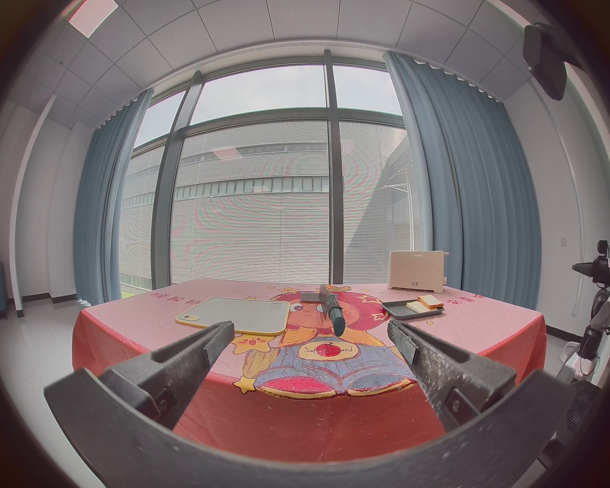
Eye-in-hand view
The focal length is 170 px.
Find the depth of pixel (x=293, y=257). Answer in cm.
111.5 cm
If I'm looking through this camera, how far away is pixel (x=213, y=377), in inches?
6.3 in
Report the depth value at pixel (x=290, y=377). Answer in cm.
17.7 cm
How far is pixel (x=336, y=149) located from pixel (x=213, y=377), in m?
1.237 m
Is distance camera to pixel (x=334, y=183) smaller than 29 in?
No
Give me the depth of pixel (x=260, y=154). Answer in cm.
115.0 cm
